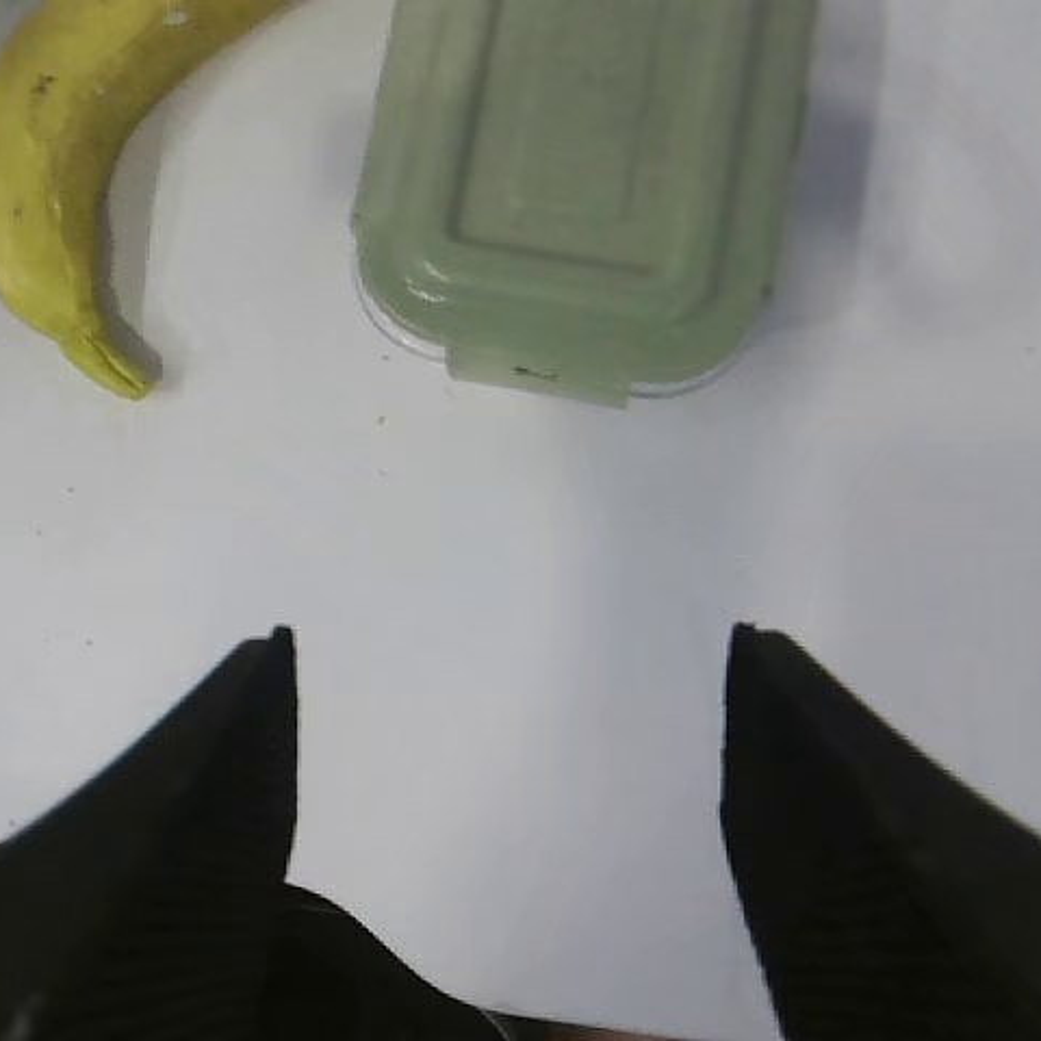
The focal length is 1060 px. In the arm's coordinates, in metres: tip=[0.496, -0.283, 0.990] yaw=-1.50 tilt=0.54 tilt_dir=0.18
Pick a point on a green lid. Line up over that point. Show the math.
Green lid: pixel (569, 207)
Spot straight below the gripper: (533, 640)
Gap right in the image ≈ 0.011 m
Gap up in the image ≈ 0.107 m
Image right, in the arm's axes = (cos(yaw), sin(yaw)) = (cos(-1.50), sin(-1.50)) = (0.071, -0.997)
Image up, in the arm's axes = (-sin(yaw), cos(yaw)) = (0.997, 0.071)
Move = gap right × image right + gap up × image up = 0.011 × (0.071, -0.997) + 0.107 × (0.997, 0.071) = (0.107, -0.003) m
New position = tip + move = (0.496, -0.283) + (0.107, -0.003) = (0.603, -0.286) m
Length of the move = √(0.107² + (-0.003)²) = 0.107 m
Lined up before the move (within 0.02 m)? 0.107 ≥ 0.02, so no
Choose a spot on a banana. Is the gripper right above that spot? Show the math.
Banana: pixel (72, 81)
Spot straight below the gripper: (533, 640)
Gap right in the image ≈ -0.125 m
Gap up in the image ≈ 0.156 m
Image right, in the arm's axes = (cos(yaw), sin(yaw)) = (cos(-1.50), sin(-1.50)) = (0.071, -0.997)
Image up, in the arm's axes = (-sin(yaw), cos(yaw)) = (0.997, 0.071)
Move = gap right × image right + gap up × image up = -0.125 × (0.071, -0.997) + 0.156 × (0.997, 0.071) = (0.147, 0.136) m
New position = tip + move = (0.496, -0.283) + (0.147, 0.136) = (0.643, -0.147) m
Length of the move = √(0.147² + 0.136²) = 0.200 m
Lined up (within 0.02 m)? 0.200 ≥ 0.02, so no
